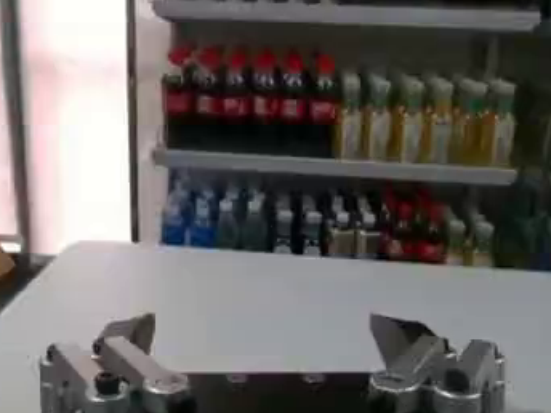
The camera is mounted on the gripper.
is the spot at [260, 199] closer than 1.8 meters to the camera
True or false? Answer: true
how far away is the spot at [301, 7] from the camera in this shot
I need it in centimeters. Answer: 121.1 centimeters
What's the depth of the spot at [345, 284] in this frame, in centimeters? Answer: 53.3 centimeters
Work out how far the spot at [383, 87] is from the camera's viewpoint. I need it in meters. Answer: 1.277 meters
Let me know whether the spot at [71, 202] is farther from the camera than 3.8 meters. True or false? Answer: false
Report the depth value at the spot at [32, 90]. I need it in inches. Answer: 74.1 inches
